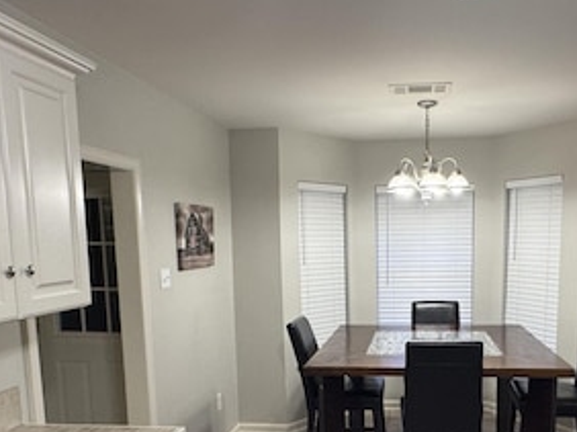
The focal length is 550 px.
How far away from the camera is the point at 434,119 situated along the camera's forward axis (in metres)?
4.05

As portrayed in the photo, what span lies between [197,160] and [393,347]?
5.86 feet

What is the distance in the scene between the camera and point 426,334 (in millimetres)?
3840

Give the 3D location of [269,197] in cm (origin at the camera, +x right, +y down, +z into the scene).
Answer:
(-11, -10, 434)

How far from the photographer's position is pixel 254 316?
4.33m

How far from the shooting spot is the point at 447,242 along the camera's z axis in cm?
479

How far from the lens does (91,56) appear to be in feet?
9.32

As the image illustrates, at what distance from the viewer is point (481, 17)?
2.18m

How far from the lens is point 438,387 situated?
8.58ft

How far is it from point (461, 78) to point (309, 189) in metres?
1.84

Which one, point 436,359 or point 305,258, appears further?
point 305,258

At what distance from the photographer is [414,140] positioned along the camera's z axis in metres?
4.83

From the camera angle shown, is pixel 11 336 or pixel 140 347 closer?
pixel 11 336

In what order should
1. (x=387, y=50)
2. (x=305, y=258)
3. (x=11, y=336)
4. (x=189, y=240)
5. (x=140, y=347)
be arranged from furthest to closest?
(x=305, y=258)
(x=189, y=240)
(x=140, y=347)
(x=387, y=50)
(x=11, y=336)

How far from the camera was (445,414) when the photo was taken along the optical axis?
2.61 m

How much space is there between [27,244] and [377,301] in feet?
11.7

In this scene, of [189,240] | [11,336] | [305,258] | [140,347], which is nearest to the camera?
[11,336]

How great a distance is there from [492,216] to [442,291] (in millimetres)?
793

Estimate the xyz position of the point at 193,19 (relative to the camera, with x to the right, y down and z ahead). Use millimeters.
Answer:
(-333, -716, 2336)

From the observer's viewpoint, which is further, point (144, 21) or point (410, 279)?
point (410, 279)

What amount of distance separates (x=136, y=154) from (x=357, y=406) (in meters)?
1.91

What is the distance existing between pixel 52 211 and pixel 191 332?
74.6 inches

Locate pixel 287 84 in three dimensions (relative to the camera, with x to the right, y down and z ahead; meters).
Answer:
(0.03, -0.68, 3.20)
